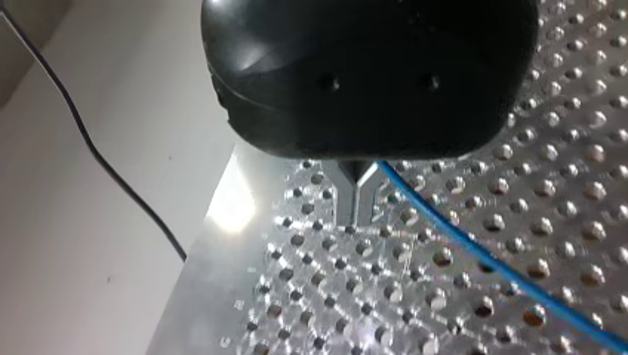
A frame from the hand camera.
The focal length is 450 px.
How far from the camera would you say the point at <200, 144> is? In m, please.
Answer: Approximately 1.463 m.
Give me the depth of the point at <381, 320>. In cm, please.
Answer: The camera is 21.2 cm from the point at <381, 320>.
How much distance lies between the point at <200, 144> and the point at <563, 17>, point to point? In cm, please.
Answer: That's roughly 131.3 cm.
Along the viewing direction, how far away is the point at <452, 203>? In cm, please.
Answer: The depth is 22.7 cm.
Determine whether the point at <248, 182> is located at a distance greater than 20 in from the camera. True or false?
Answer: false
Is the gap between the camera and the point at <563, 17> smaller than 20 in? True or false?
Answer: true
